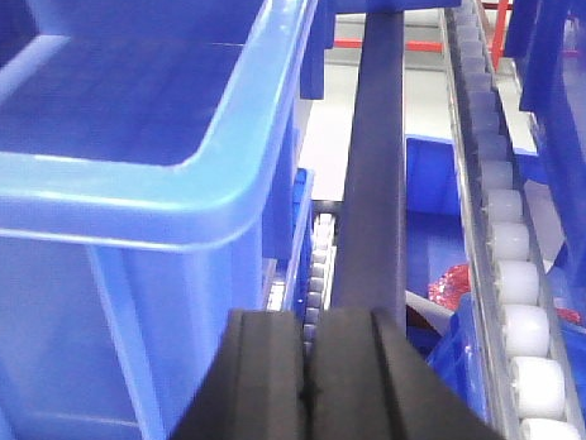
Say whether the pale-rimmed blue tote @ (151, 153) sits closer to the lens than the surface at (8, 67) does. (Y/N) -> Y
How far is the surface at (562, 72) from where the picture was taken? (Unit: centimetres) -> about 39.3 cm
What is the Euclidean distance between the dark bar @ (375, 153) and the pale-rimmed blue tote @ (151, 153)? (Unit: centimetres) -> about 16.7 cm
distance from camera to the dark bar @ (375, 153)? (Unit: centimetres) -> about 43.4 cm
Please give distance of the surface at (17, 17) from the surface at (562, 72). (Unit: centimetres) -> about 51.1 cm
How far away from the viewer does the surface at (223, 305) sit? (Unit: centimetres) -> about 20.5 cm
Check which of the surface at (95, 46) and the surface at (61, 342) is farther from the camera. -> the surface at (95, 46)
Tell me how far into the scene the surface at (17, 17) sits, measured from the camera. (Unit: centimetres) -> about 62.0 cm
